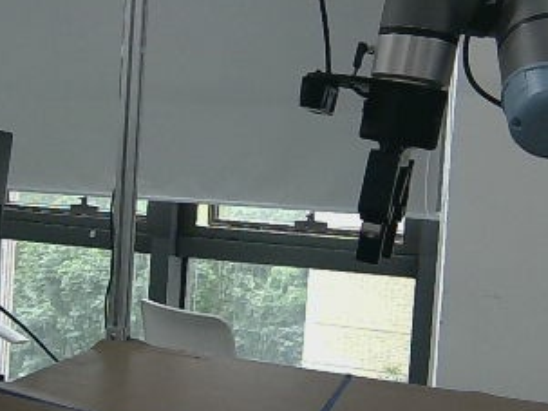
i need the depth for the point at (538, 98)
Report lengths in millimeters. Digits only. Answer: 713
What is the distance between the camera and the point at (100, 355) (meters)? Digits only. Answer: 1.253
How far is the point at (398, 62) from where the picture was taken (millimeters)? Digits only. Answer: 801
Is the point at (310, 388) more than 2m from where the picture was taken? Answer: no
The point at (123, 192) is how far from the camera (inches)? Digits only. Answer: 53.3
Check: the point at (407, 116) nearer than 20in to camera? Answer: no
